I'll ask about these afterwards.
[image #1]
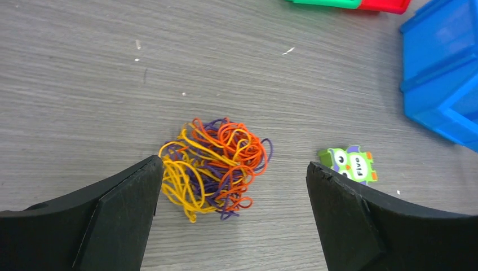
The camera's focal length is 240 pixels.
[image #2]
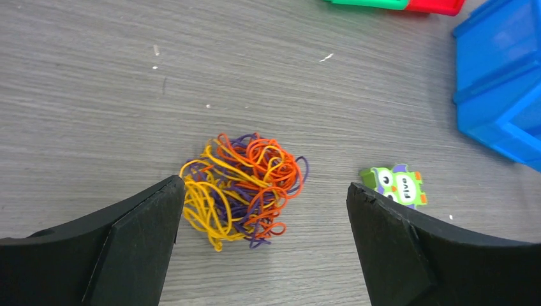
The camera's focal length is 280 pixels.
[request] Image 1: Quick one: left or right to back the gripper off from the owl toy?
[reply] Left.
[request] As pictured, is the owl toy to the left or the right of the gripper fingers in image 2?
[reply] Right.
